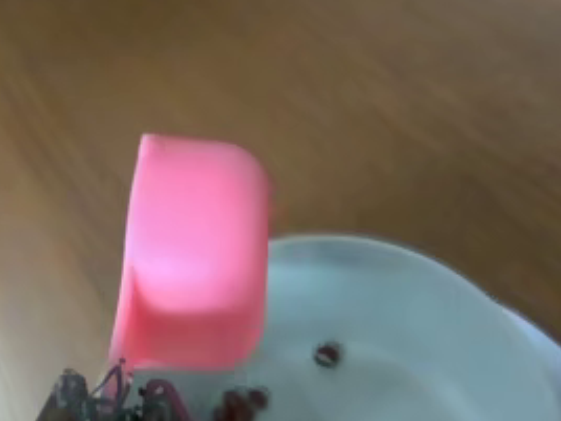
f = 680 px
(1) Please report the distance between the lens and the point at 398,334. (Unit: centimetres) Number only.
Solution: 22.5
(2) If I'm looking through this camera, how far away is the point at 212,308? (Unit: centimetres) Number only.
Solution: 10.0
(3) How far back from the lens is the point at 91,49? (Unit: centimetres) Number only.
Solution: 48.2
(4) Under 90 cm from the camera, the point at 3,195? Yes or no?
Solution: Yes.
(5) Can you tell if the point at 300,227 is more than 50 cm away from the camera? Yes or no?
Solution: No.
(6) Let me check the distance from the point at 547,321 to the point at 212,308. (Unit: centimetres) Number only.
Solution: 20.6
